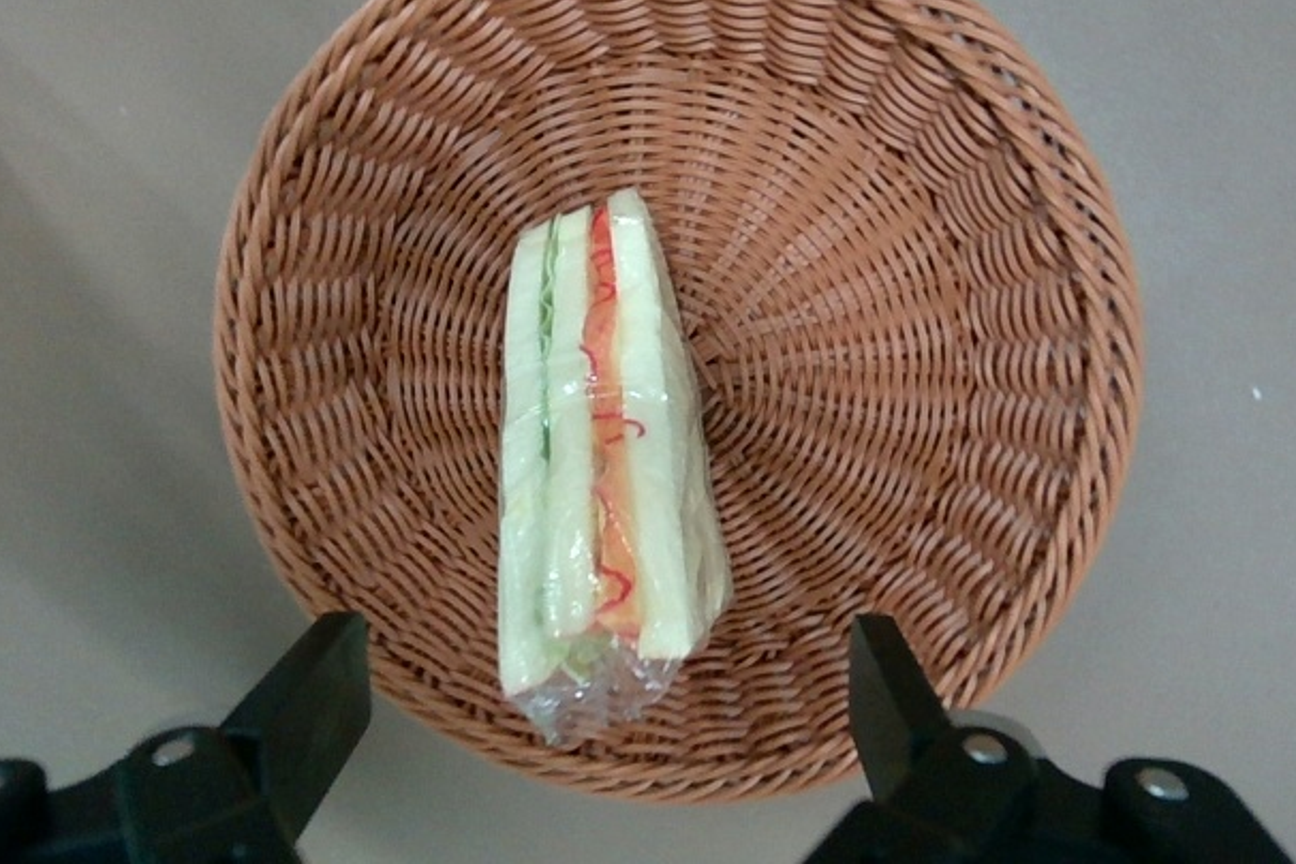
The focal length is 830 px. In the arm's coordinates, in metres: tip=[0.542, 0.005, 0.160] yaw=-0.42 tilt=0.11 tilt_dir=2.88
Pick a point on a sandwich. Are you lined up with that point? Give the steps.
Sandwich: at (597, 458)
Spot straight below the gripper: (648, 534)
Gap right in the picture ≈ -0.015 m
Gap up in the picture ≈ 0.016 m
Picture right, in the arm's axes = (cos(yaw), sin(yaw)) = (cos(-0.42), sin(-0.42)) = (0.913, -0.408)
Picture up, in the arm's axes = (-sin(yaw), cos(yaw)) = (0.408, 0.913)
Move = gap right × picture right + gap up × picture up = -0.015 × (0.913, -0.408) + 0.016 × (0.408, 0.913) = (-0.007, 0.021) m
Goal = tip + move = (0.542, 0.005) + (-0.007, 0.021) = (0.535, 0.026) m
Distance to move = √((-0.007)² + 0.021²) = 0.022 m
Lined up (within 0.02 m)? 0.022 ≥ 0.02, so no
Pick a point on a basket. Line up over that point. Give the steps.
Basket: at (927, 266)
Spot straight below the gripper: (648, 534)
Gap right in the picture ≈ 0.084 m
Gap up in the picture ≈ 0.062 m
Picture right, in the arm's axes = (cos(yaw), sin(yaw)) = (cos(-0.42), sin(-0.42)) = (0.913, -0.408)
Picture up, in the arm's axes = (-sin(yaw), cos(yaw)) = (0.408, 0.913)
Move = gap right × picture right + gap up × picture up = 0.084 × (0.913, -0.408) + 0.062 × (0.408, 0.913) = (0.102, 0.022) m
Goal = tip + move = (0.542, 0.005) + (0.102, 0.022) = (0.644, 0.027) m
Distance to move = √(0.102² + 0.022²) = 0.104 m
Lined up before moving (within 0.02 m)? 0.104 ≥ 0.02, so no
